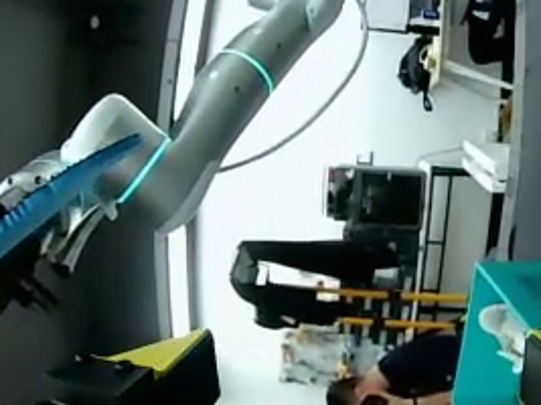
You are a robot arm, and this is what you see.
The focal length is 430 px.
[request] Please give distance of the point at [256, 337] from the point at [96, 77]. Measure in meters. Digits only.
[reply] 2.54
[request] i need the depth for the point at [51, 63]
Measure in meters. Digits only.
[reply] 2.70
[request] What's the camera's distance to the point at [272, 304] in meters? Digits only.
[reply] 2.50
